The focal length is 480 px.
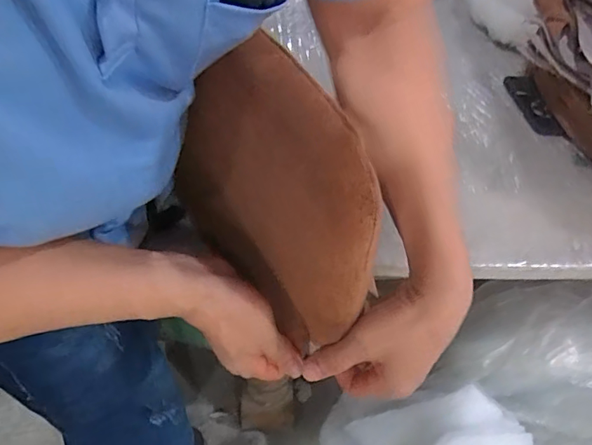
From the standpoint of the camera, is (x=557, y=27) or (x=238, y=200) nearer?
(x=238, y=200)

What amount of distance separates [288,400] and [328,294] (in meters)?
0.819

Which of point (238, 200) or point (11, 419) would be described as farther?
point (11, 419)

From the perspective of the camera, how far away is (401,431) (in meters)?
0.777

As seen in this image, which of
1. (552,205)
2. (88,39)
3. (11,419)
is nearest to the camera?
(88,39)

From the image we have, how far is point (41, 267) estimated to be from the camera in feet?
1.162

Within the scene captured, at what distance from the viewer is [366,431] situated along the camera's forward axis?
80.8cm

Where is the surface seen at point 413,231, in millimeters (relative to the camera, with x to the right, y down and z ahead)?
(94, 7, 382)

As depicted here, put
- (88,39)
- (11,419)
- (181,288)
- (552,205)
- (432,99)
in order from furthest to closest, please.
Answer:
1. (11,419)
2. (552,205)
3. (181,288)
4. (432,99)
5. (88,39)

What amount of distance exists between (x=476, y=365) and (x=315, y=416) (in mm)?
434

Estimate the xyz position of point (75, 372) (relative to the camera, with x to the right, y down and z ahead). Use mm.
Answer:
(-212, 144, 462)

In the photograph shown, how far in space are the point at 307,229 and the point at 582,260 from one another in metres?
0.389

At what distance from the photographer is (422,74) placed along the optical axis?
0.355 meters

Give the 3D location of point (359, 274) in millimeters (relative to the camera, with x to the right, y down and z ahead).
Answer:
(47, 39, 355)

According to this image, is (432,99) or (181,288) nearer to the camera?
(432,99)

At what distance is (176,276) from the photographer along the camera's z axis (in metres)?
0.397

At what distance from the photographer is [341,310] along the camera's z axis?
38.3 cm

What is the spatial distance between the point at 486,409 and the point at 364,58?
61.6 centimetres

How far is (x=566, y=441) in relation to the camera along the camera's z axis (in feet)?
2.517

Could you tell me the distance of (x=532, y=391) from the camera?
796 mm

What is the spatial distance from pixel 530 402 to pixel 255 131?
0.689 m

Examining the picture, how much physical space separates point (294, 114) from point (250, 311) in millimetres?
167

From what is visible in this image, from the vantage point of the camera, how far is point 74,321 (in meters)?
0.363
